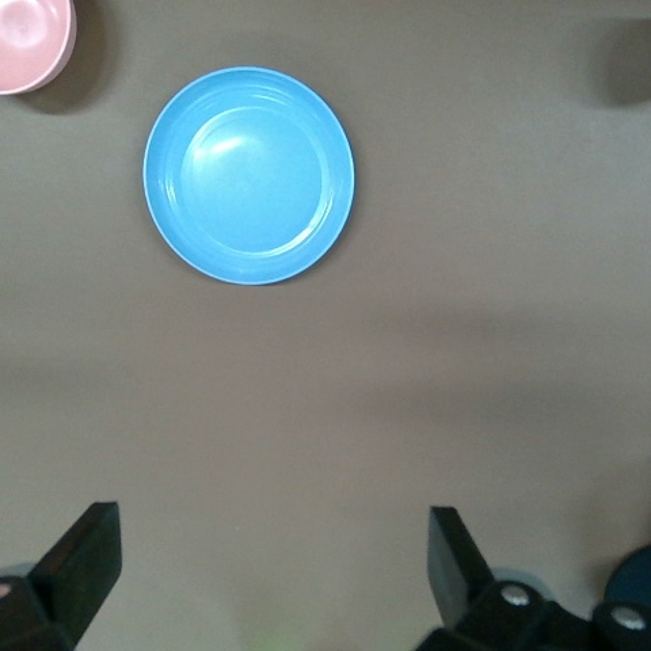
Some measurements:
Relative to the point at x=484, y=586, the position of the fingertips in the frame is higher.
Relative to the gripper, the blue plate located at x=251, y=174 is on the left.
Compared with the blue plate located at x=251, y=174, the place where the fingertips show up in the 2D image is lower.
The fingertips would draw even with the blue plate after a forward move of 37 centimetres.
